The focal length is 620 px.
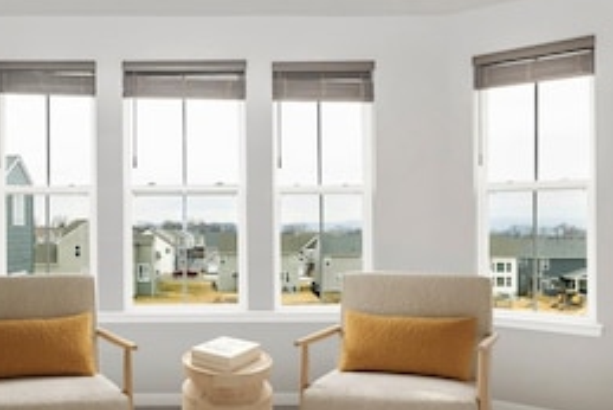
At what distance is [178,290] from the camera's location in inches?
172

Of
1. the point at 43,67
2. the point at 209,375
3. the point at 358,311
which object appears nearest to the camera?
the point at 209,375

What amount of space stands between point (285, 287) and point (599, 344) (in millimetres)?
1977

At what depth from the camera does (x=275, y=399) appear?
431 centimetres

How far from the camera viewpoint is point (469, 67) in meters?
4.59

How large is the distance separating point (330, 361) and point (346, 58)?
2.13 metres

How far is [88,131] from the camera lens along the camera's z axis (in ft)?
14.0

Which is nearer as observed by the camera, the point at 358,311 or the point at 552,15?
the point at 358,311

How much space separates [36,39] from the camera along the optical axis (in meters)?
4.16

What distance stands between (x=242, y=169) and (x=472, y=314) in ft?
6.07

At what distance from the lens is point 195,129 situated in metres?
4.45

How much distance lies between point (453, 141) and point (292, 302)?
1.57 meters

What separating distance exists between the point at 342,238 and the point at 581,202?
150 centimetres

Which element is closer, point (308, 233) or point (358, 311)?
point (358, 311)

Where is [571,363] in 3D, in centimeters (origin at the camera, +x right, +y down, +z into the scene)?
(160, 101, 417)

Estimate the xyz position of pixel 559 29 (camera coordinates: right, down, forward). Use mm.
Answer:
(1516, -1069, 4358)

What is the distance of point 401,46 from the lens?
4.63 metres

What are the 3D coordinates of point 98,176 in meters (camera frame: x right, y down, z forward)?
(-1.48, -0.20, 4.19)

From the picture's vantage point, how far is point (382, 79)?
4595mm

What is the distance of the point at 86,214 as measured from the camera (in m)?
4.22

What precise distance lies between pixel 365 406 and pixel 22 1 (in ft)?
10.7

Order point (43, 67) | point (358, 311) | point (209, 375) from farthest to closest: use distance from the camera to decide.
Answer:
point (43, 67) → point (358, 311) → point (209, 375)
